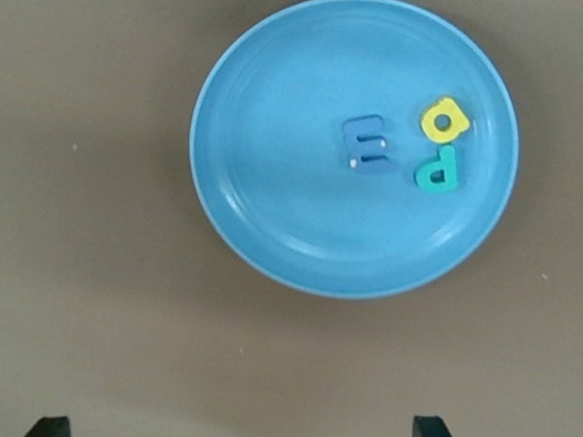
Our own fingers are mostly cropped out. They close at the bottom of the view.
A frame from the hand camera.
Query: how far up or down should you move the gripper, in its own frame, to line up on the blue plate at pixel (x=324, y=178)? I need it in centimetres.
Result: Up: 6.4cm.
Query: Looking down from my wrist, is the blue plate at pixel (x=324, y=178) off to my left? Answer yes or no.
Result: No.
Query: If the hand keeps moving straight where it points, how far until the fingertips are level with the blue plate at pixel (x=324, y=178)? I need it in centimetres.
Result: 22.0cm.
